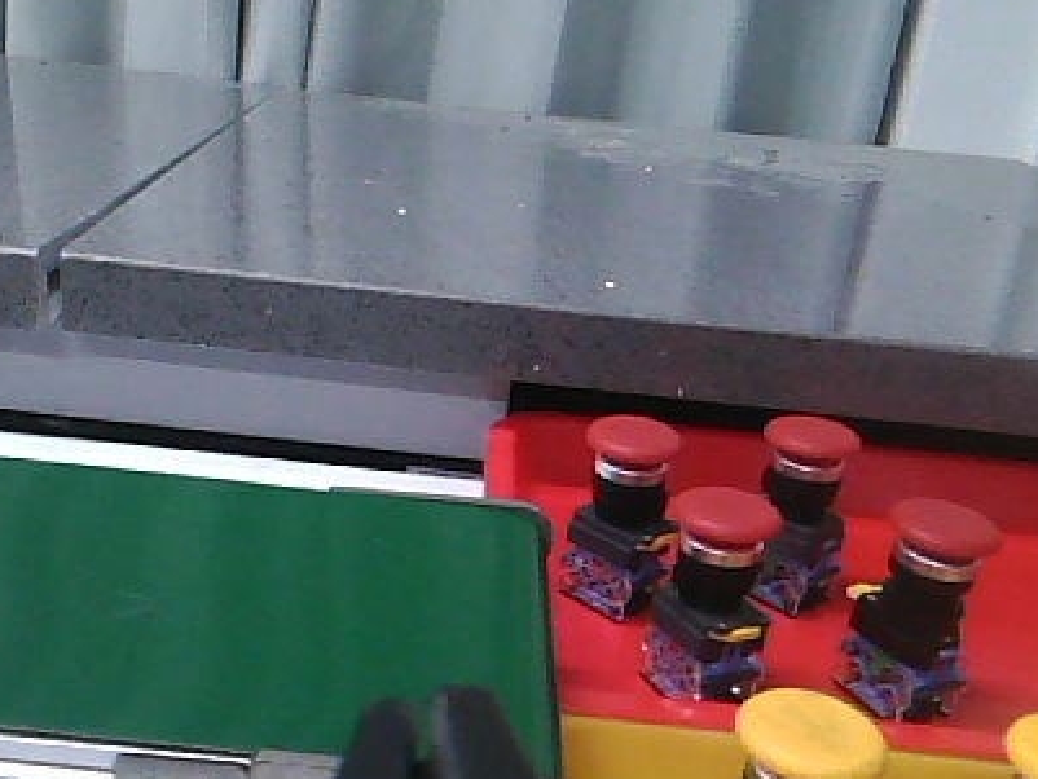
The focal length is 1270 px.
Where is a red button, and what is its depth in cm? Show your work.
Location: (723, 516)
Edge pixels: (676, 517), (780, 517)
Apparent size = 780 - 676 = 104 px
Physical size ≈ 3.6 cm
Distance = focal length * physical size / apparent size = 1270 * 3.6 / 104 = 44.0 cm
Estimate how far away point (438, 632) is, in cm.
37.0
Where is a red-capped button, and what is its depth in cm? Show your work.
Location: (625, 438)
Edge pixels: (588, 441), (679, 441)
Apparent size = 679 - 588 = 91 px
Physical size ≈ 3.5 cm
Distance = focal length * physical size / apparent size = 1270 * 3.5 / 91 = 48.8 cm
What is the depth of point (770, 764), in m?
0.32
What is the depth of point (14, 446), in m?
0.63
